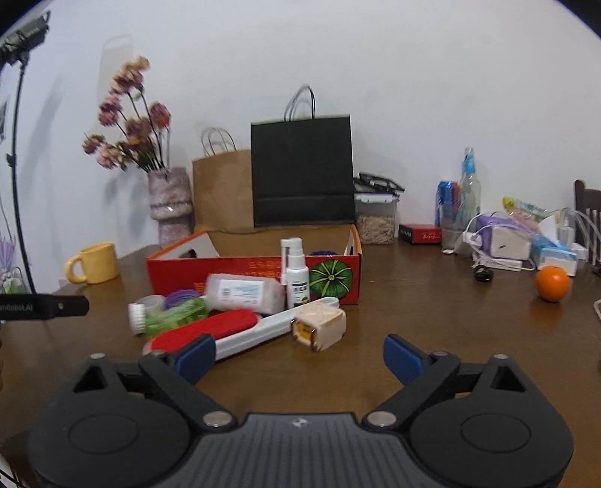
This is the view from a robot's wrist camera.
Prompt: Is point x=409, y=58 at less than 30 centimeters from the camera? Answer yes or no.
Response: No

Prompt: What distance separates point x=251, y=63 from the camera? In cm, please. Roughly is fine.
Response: Approx. 66 centimeters

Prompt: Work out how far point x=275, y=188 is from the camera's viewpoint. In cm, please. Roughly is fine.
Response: Approx. 67 centimeters

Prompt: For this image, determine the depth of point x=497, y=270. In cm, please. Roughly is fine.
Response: Approx. 46 centimeters

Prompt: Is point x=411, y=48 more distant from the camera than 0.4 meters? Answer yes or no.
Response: Yes

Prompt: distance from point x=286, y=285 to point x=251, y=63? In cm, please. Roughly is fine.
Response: Approx. 72 centimeters

